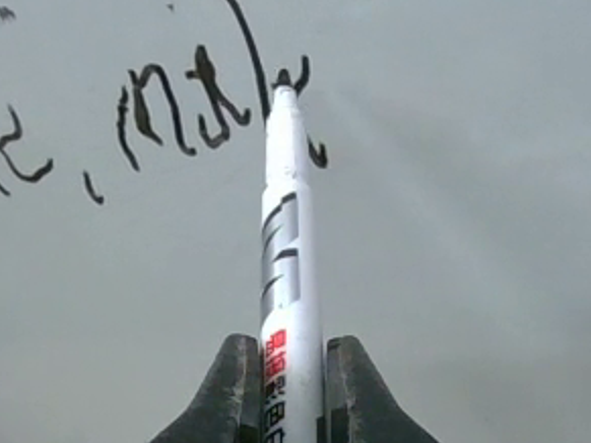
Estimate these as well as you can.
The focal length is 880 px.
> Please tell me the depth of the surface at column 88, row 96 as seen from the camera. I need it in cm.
Approx. 23.1 cm.
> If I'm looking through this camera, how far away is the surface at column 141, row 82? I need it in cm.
Approx. 22.3 cm.
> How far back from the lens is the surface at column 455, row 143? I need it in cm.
Approx. 20.2 cm.
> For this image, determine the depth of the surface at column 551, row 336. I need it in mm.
Approx. 225 mm.
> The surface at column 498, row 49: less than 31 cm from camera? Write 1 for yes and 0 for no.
1
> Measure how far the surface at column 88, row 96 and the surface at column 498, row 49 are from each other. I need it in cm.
Approx. 10.7 cm.
